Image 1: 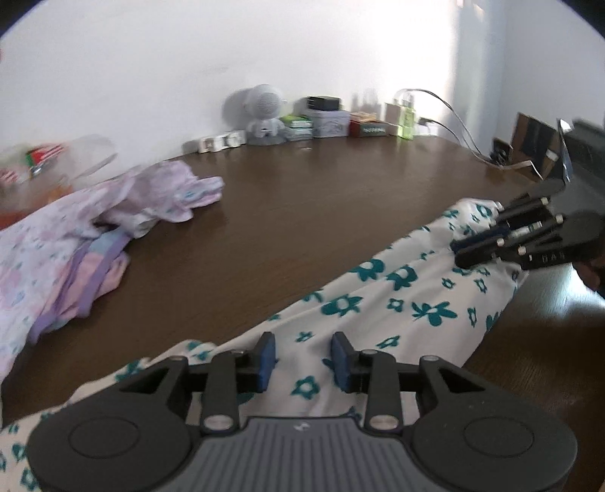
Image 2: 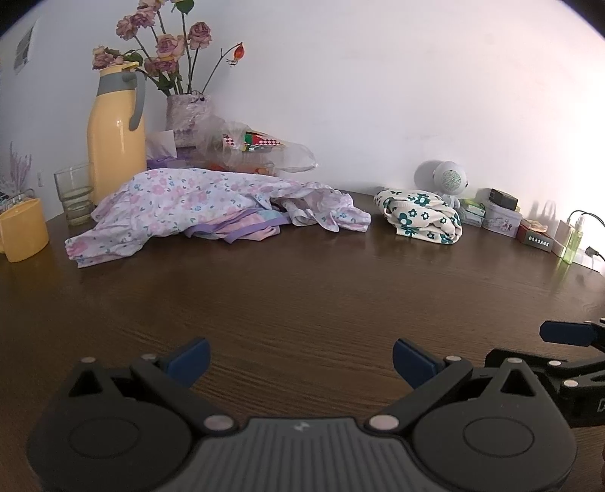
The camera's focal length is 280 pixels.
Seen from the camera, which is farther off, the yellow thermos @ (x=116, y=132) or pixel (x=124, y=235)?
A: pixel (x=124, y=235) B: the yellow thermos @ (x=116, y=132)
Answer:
B
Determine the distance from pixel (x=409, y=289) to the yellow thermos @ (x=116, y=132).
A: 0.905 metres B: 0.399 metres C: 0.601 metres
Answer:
C
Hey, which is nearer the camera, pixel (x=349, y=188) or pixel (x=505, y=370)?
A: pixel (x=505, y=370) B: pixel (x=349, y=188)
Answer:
A
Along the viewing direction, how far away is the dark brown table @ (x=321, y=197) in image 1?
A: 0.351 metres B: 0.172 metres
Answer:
A
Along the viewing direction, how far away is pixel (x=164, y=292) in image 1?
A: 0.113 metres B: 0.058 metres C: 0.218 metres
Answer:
C
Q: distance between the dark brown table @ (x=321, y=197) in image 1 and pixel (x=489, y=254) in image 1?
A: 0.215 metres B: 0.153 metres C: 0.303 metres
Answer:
A
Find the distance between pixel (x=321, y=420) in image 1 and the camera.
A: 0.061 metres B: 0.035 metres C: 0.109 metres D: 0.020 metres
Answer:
A
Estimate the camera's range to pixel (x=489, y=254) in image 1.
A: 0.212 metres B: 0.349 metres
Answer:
A
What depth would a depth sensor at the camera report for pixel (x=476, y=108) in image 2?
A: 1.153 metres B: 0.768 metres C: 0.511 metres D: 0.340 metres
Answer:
C
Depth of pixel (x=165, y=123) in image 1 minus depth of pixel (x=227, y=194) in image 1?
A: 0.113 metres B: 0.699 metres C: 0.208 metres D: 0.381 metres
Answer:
A
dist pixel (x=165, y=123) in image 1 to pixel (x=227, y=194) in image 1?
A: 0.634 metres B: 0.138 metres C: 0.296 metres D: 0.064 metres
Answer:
C
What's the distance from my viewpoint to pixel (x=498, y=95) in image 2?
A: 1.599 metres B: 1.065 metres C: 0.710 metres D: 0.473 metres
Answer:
D
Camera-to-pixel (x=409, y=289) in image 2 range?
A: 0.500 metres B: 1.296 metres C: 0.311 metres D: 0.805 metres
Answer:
C
